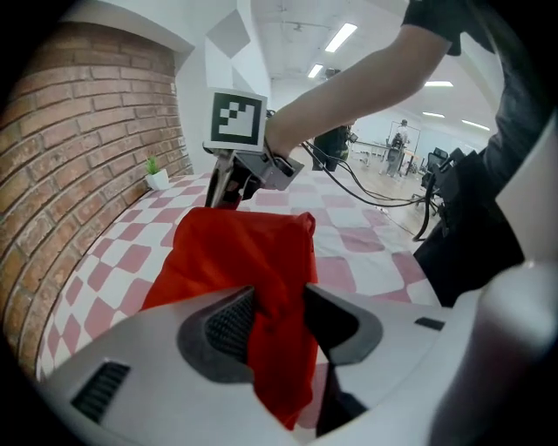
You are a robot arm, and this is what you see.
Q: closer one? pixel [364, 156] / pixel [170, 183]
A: pixel [170, 183]
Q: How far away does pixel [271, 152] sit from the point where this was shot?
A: about 15.6 cm
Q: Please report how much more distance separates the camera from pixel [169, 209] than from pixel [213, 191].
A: about 9.2 cm
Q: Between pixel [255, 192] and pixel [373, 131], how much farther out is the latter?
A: about 303.7 cm
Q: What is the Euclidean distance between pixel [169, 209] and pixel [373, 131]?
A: about 559.0 cm
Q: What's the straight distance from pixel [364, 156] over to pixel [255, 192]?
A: about 509.6 cm
